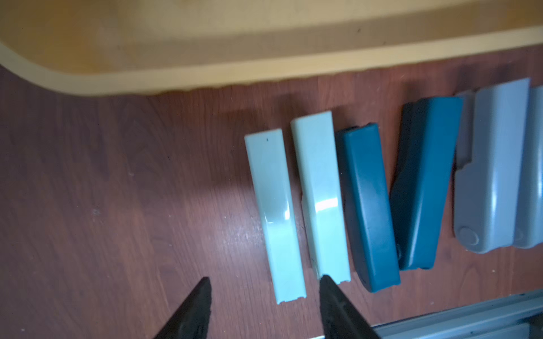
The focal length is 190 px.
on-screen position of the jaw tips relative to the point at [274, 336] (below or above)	above
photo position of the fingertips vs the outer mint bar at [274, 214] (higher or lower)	lower
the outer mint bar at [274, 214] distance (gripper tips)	53 millimetres
